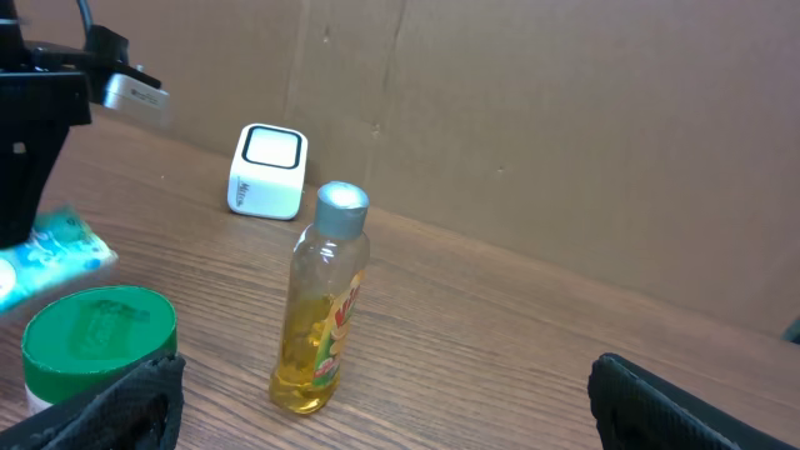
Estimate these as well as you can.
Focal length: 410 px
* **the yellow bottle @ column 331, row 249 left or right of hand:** left
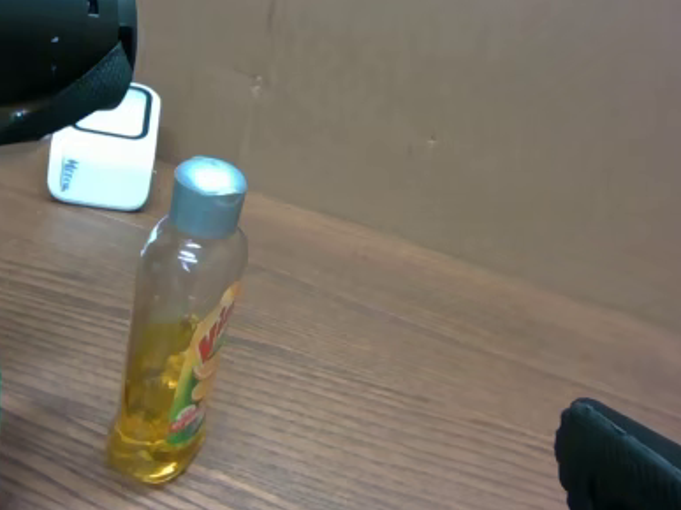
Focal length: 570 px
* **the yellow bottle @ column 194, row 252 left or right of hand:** left
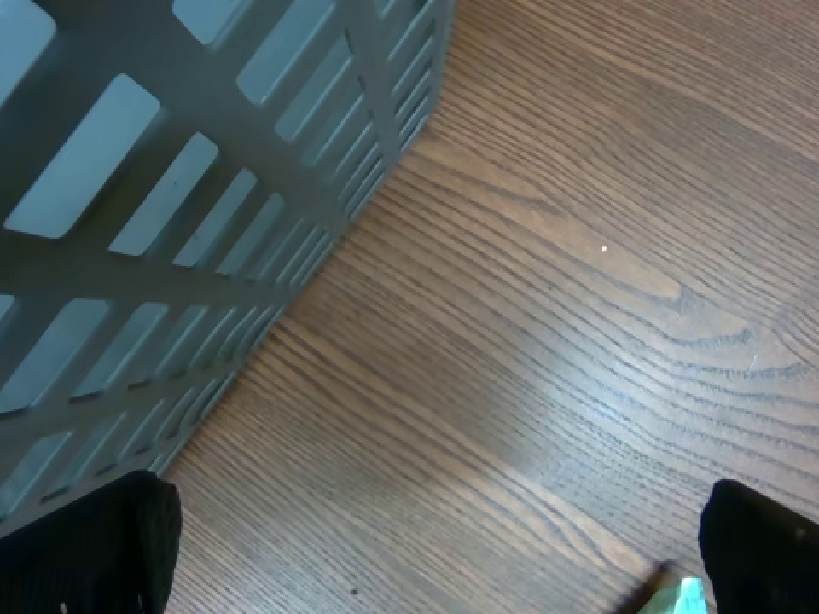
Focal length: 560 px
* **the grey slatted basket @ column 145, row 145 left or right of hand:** left
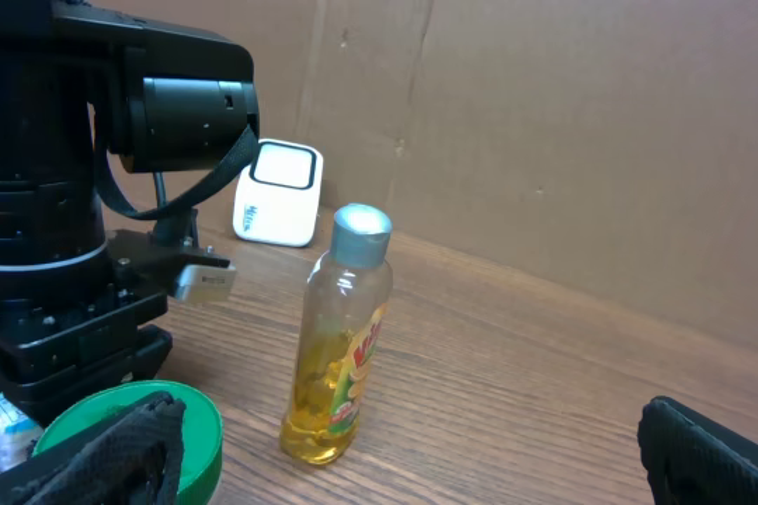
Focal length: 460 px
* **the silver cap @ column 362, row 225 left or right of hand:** left
